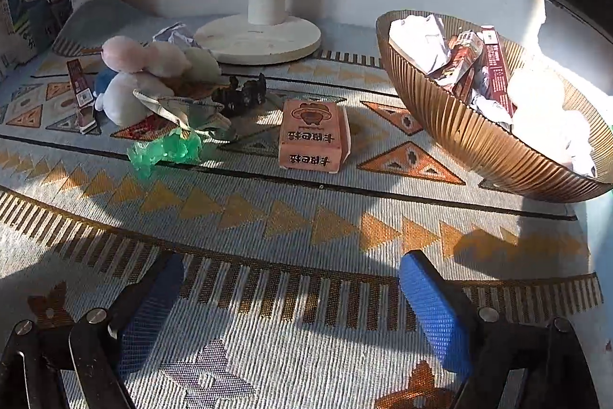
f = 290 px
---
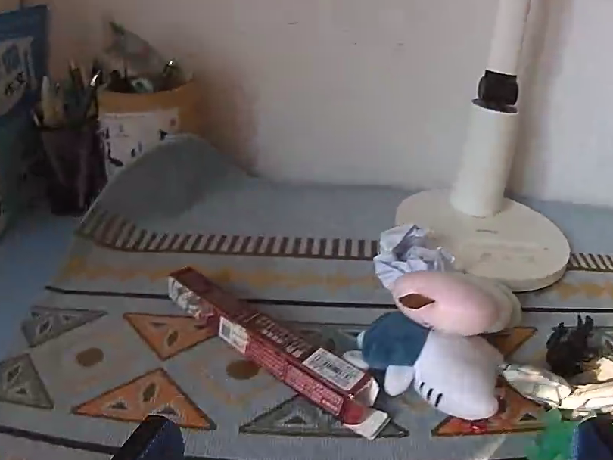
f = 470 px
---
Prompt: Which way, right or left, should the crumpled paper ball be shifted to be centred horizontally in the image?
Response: Left

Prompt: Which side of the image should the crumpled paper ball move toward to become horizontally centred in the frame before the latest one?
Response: Right

